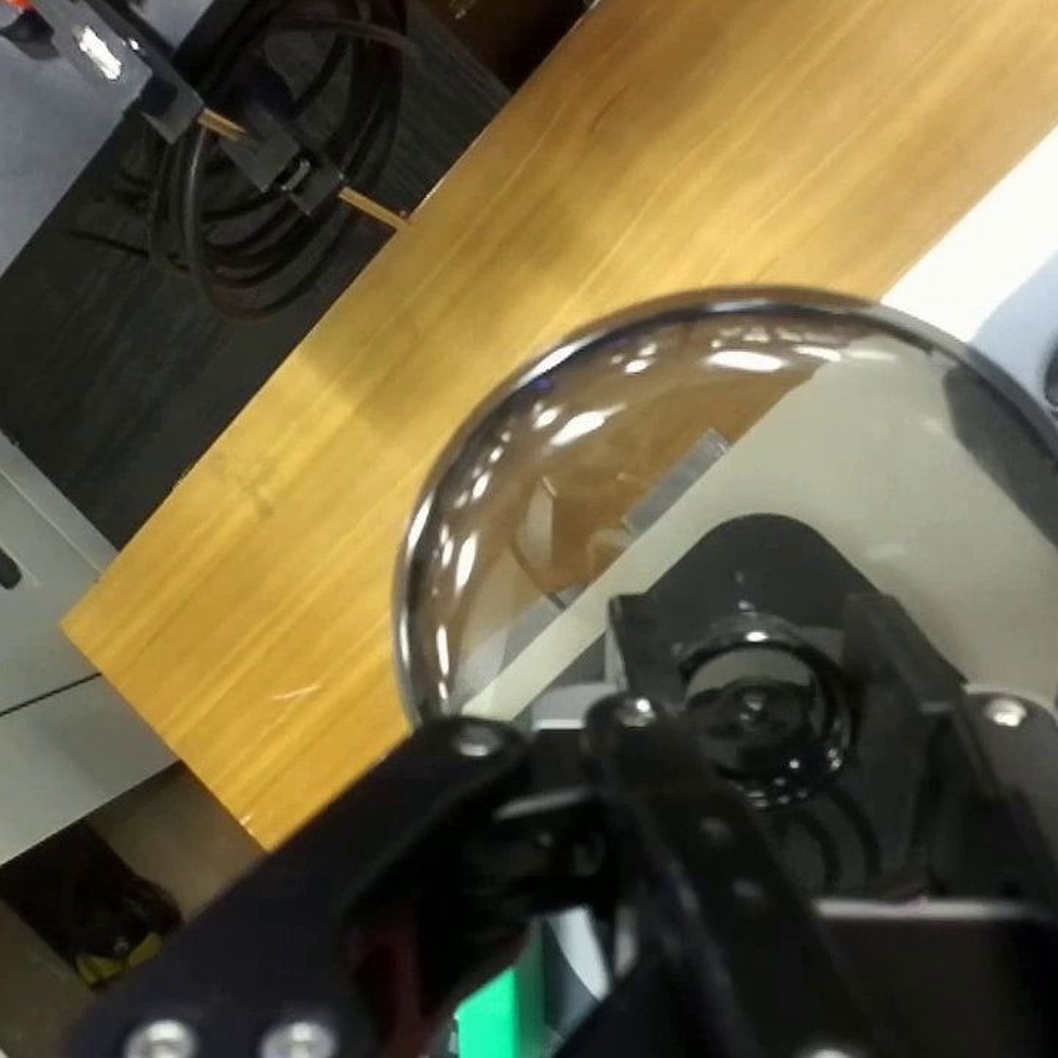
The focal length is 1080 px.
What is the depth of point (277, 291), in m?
0.538
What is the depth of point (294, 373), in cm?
81.6
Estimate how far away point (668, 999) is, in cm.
8.6
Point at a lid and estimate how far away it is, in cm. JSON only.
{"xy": [760, 460], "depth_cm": 18.7}
